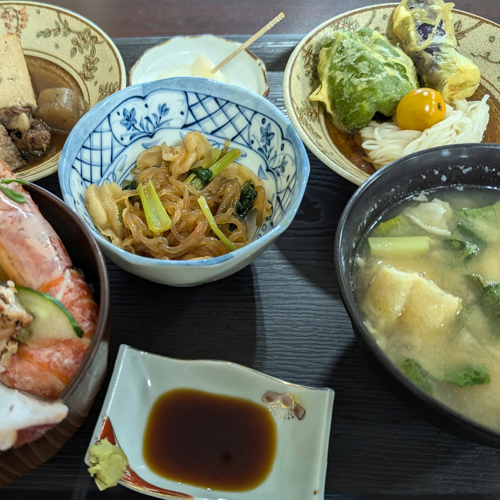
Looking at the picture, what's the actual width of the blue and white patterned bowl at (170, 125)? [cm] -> 12.6
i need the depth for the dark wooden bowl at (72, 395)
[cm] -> 21.1
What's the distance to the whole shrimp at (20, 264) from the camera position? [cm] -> 23.9
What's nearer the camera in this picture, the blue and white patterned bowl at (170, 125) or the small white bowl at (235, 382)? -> small white bowl
